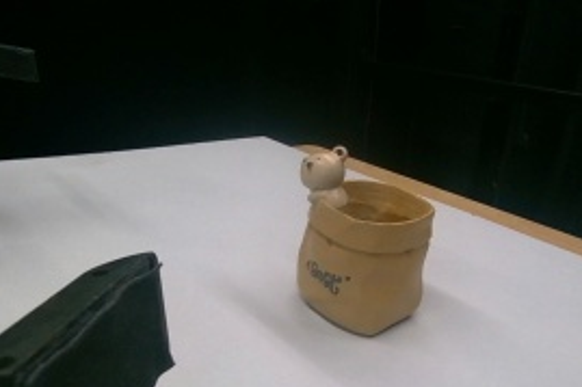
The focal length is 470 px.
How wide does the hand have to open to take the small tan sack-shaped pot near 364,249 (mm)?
78 mm

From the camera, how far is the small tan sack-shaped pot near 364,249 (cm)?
26.7 cm

